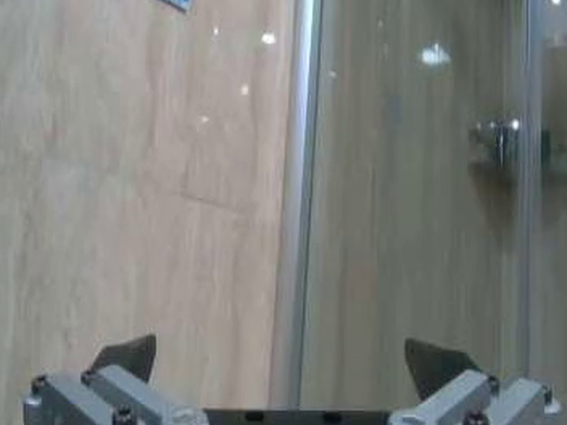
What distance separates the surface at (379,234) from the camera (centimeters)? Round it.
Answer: 86 centimeters
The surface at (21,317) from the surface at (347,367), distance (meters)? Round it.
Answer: 0.47 meters
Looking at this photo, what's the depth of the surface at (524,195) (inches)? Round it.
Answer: 26 inches
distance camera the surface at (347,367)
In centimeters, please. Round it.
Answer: 82 centimeters
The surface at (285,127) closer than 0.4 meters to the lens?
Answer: No
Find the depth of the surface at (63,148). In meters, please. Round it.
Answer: 0.64 meters
